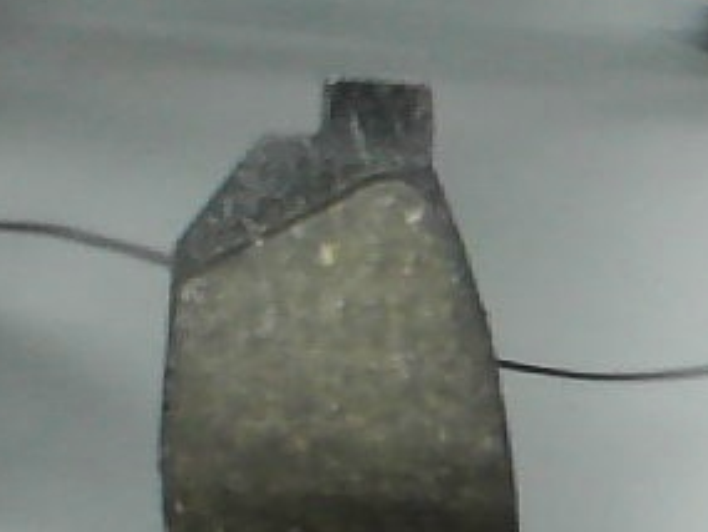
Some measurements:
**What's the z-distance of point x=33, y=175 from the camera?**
That's 1.435 m.

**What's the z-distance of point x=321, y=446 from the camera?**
That's 0.119 m.

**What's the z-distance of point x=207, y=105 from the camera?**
That's 1.482 m.

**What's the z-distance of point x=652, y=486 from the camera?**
That's 1.178 m.

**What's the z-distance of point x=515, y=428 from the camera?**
That's 1.214 m.

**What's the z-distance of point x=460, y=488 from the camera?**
That's 0.119 m.

